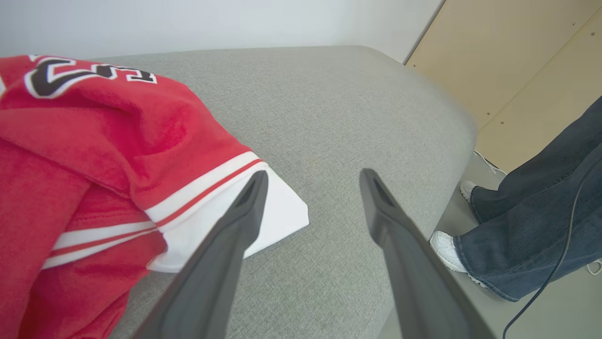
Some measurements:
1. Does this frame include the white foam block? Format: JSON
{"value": false}
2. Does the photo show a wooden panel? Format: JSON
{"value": true}
